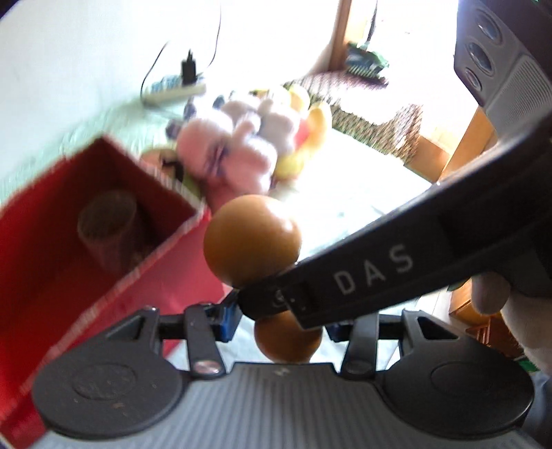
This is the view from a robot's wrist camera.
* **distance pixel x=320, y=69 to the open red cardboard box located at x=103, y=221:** 53.5 inches
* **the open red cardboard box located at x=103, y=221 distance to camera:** 10.8 inches
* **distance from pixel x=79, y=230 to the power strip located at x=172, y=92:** 17.8 inches
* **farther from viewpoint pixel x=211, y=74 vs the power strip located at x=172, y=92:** pixel x=211, y=74
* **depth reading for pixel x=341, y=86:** 41.9 inches
